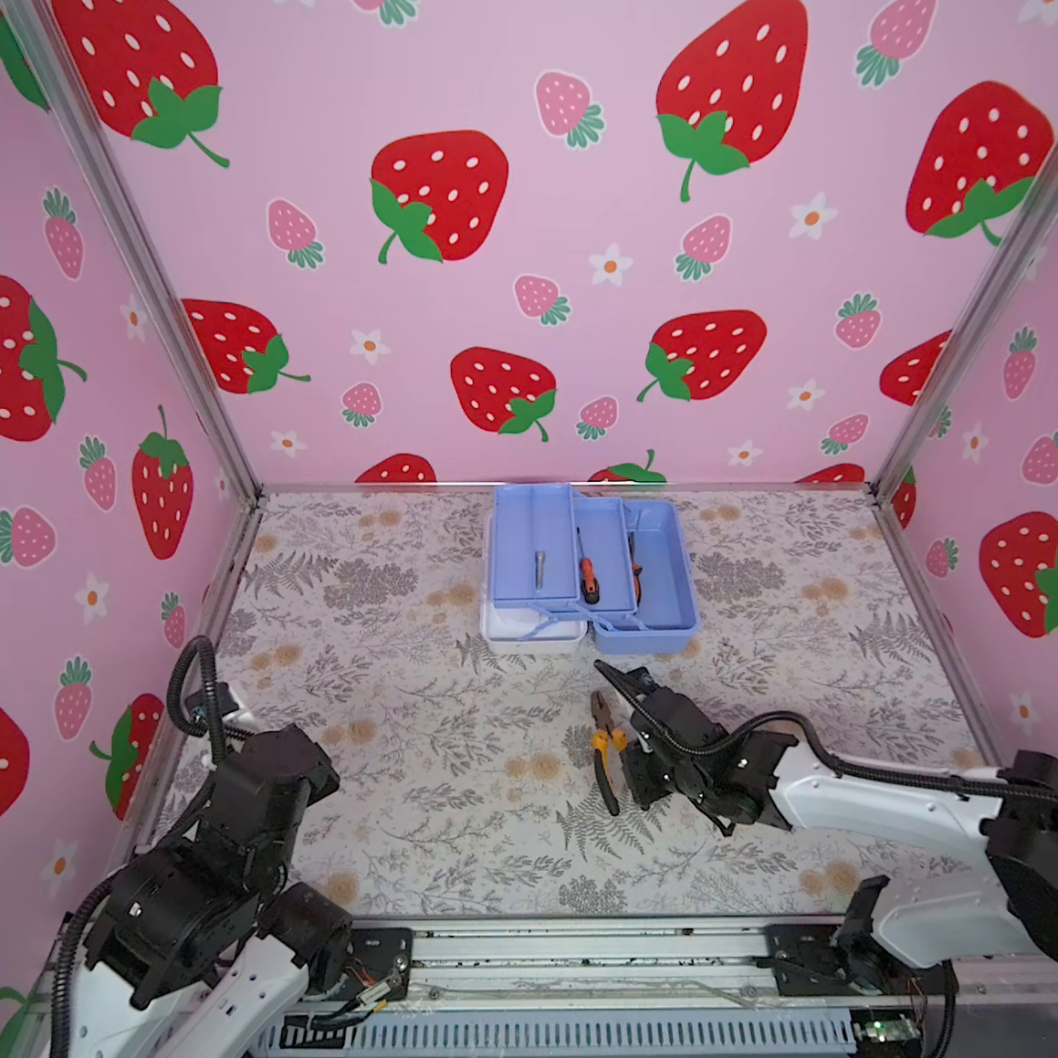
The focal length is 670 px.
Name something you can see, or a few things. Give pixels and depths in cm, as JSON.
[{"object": "orange screwdriver long", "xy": [589, 577], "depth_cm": 99.9}, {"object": "orange handled pliers", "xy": [638, 570], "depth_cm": 110.8}]
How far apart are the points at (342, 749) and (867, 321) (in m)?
1.007
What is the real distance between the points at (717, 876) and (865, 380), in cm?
81.1
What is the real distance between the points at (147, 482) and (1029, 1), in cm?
123.1
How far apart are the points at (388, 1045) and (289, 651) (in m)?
0.538
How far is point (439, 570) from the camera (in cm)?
112.6
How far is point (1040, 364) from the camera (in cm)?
90.5
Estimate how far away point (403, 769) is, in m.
0.906
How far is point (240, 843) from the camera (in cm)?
48.1
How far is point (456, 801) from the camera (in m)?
0.877
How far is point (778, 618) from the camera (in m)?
1.063
